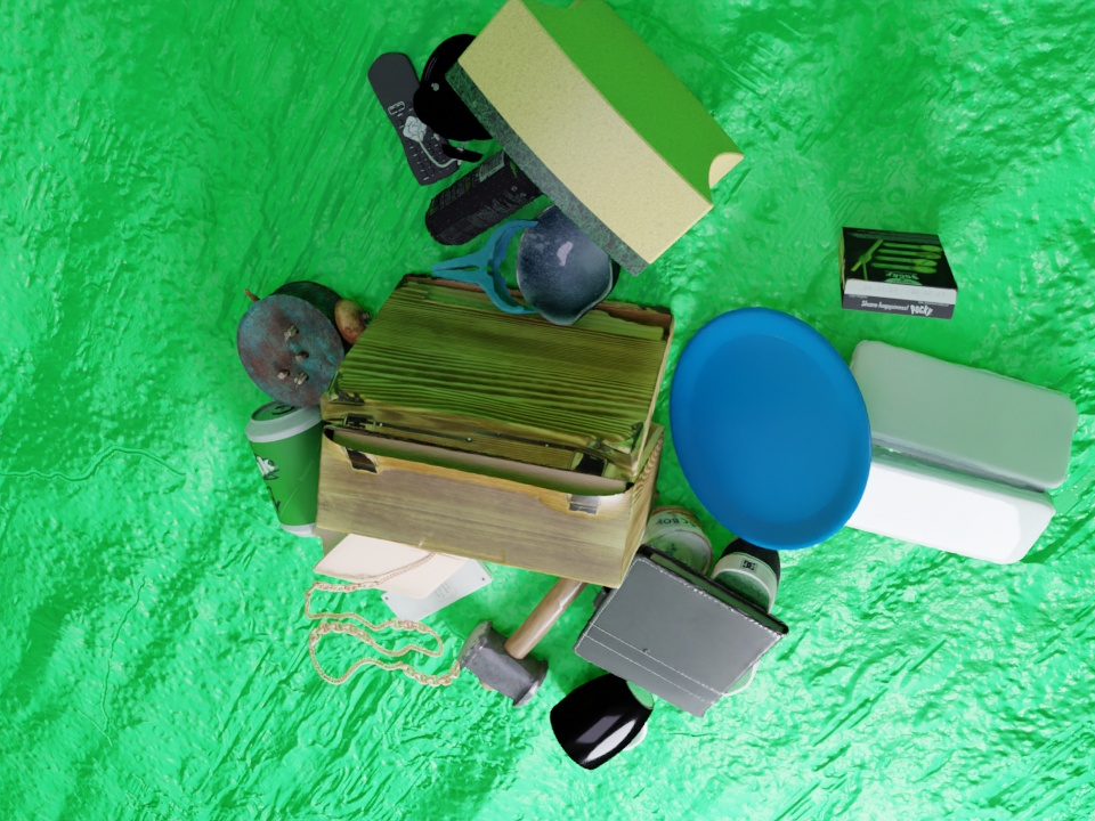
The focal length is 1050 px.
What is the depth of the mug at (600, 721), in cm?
118.3
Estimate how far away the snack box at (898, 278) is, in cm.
85.4
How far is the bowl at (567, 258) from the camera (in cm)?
96.2
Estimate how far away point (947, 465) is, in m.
0.90
